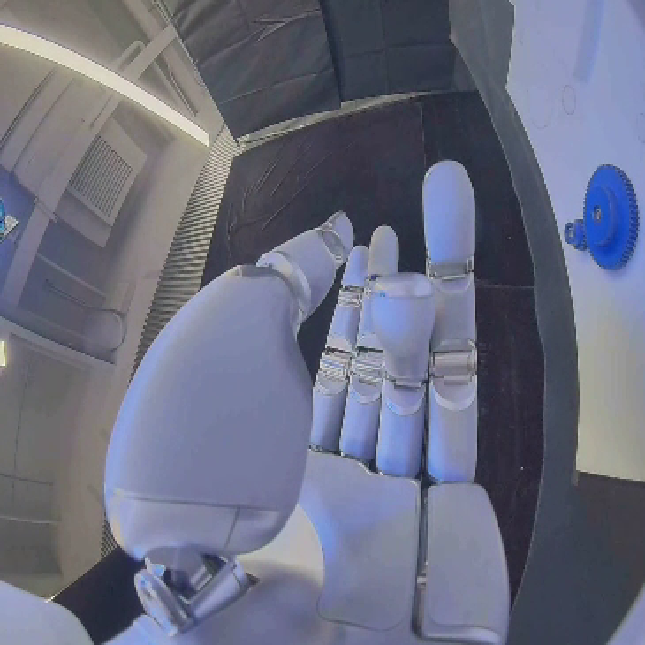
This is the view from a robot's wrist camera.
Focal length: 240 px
Looking at pixel [181, 195] and pixel [188, 82], what sits nearer the lens is pixel [181, 195].
Straight-line distance, pixel [151, 333] to pixel [188, 82]: 88.0 in.
In this image, the depth of pixel [108, 140] is roughly 44.4 in.
When pixel [172, 89] and pixel [264, 144] are compared by distance to the camera, the closer is pixel [264, 144].
